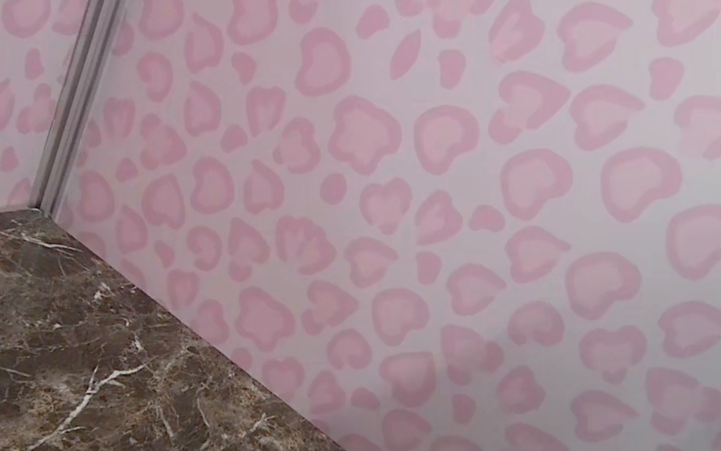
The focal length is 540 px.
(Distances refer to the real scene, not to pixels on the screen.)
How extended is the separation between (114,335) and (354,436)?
350 millimetres

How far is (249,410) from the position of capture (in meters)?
0.614

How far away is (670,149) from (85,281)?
667 mm

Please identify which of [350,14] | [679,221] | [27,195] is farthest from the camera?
[27,195]

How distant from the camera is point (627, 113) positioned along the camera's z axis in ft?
2.115

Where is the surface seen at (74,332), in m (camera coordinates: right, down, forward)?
(-0.317, 0.109, 0.546)

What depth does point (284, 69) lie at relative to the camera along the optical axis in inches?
27.76

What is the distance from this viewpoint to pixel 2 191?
0.692m

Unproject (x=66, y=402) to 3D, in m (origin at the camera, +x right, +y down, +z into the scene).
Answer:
(-0.277, 0.154, 0.453)

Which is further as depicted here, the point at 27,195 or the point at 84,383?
the point at 27,195

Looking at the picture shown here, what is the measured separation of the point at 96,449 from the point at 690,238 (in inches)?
24.69

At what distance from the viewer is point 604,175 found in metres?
0.654

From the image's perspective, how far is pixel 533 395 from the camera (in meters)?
0.682

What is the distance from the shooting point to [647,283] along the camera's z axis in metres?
0.652

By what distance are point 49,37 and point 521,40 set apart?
558mm

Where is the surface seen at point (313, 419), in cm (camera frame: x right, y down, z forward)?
(-6.8, 25.7, 73.8)

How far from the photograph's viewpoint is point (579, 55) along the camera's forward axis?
2.130 ft

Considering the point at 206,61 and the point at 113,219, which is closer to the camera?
the point at 206,61

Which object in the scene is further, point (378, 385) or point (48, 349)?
point (378, 385)

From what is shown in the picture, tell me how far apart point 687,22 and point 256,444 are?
0.584 meters

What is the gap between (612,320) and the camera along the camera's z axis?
66.1 cm

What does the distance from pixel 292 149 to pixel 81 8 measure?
1.062 feet

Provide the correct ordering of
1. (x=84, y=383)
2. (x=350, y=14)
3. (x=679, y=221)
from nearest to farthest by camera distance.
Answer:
(x=84, y=383), (x=679, y=221), (x=350, y=14)
